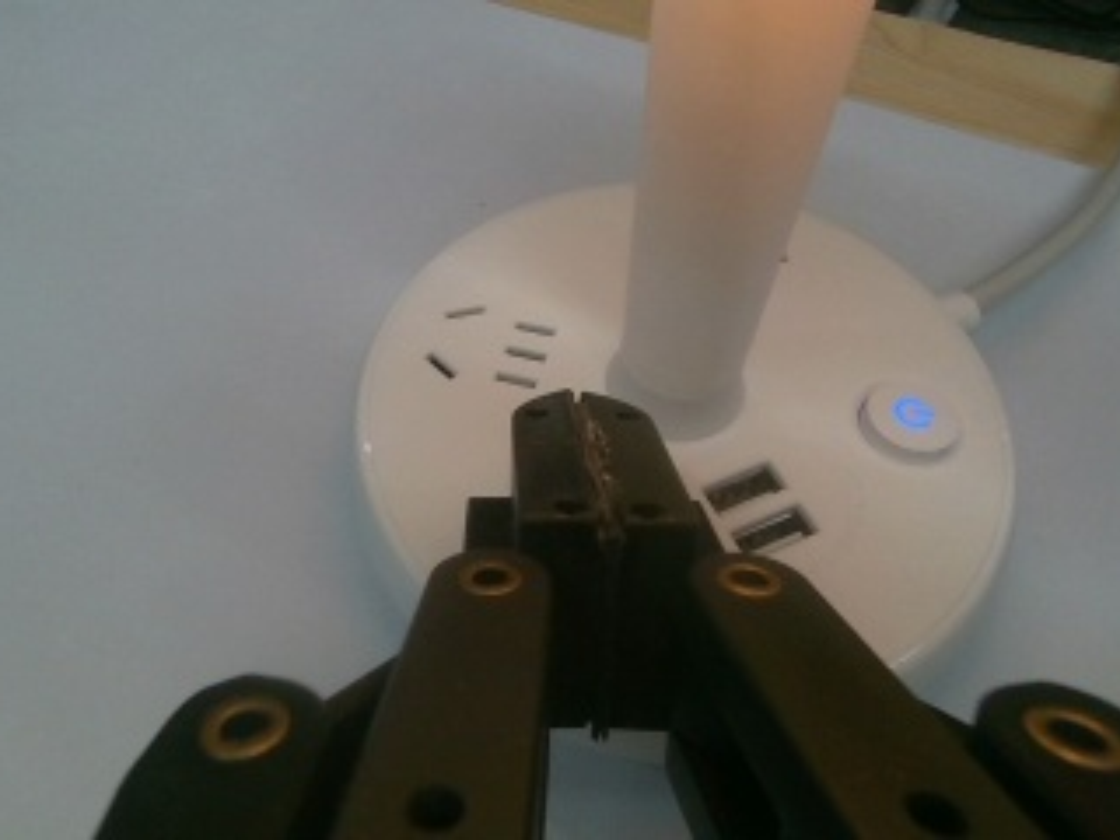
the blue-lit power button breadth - 16 millimetres
